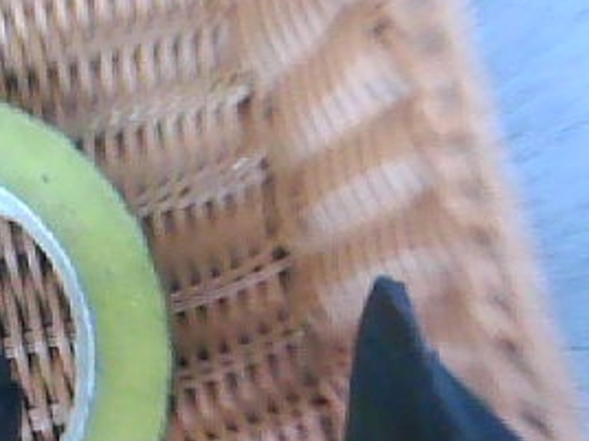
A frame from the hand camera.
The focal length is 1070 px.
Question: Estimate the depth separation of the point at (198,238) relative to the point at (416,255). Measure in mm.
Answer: 37

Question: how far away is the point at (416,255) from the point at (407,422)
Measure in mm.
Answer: 123

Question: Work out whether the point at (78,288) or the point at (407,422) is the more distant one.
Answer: point at (78,288)

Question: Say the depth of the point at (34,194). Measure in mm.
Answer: 208

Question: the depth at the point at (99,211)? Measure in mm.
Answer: 209

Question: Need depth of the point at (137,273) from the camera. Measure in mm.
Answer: 209

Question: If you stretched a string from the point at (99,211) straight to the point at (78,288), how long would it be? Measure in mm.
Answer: 16

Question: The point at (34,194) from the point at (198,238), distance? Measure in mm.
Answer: 62

